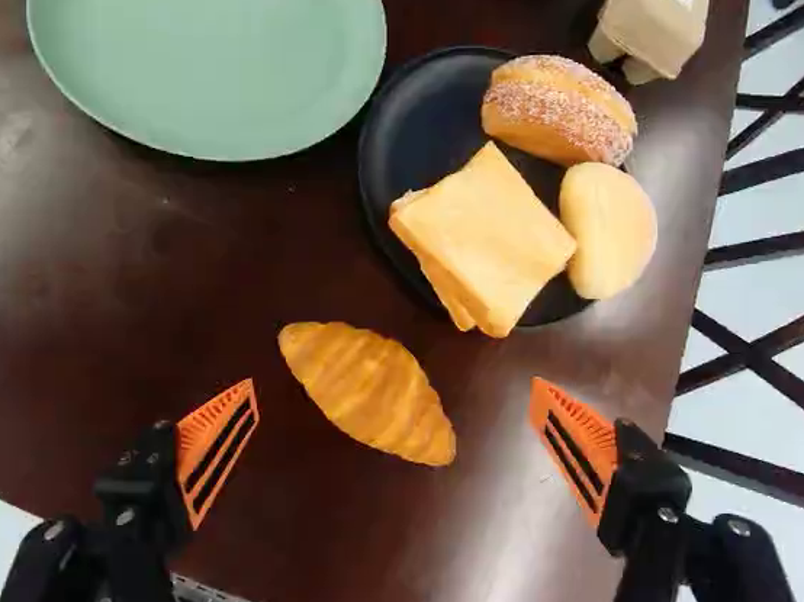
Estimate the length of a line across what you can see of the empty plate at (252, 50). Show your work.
Physical size ≈ 24.2 cm
Opposite edges: (34, 50), (385, 50)
Size in pixels = 385 − 34 = 351 px
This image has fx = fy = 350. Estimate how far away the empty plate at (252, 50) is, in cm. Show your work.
Distance = focal length × physical size ÷ size in pixels = 350 × 24.2 ÷ 351 = 24.1 cm
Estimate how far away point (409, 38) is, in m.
0.314
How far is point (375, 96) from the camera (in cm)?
29.6
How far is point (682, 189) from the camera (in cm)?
36.3
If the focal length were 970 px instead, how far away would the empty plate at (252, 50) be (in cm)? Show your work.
Distance = focal length × physical size ÷ size in pixels = 970 × 24.2 ÷ 351 = 66.9 cm
